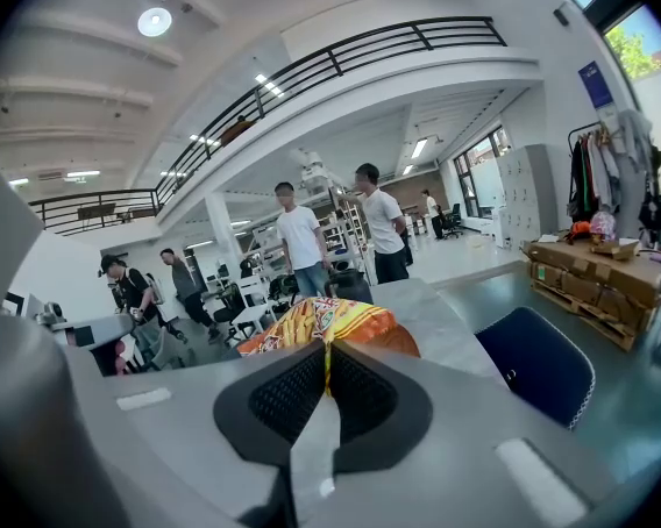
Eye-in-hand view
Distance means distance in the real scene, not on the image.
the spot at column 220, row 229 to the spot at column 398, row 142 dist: 4.0 meters
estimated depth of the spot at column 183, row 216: 3.1 meters
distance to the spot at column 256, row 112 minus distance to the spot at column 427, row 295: 1.5 meters
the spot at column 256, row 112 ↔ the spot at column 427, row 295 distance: 3.5 meters
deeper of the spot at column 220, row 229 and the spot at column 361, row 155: the spot at column 361, row 155
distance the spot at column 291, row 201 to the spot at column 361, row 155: 2.8 meters
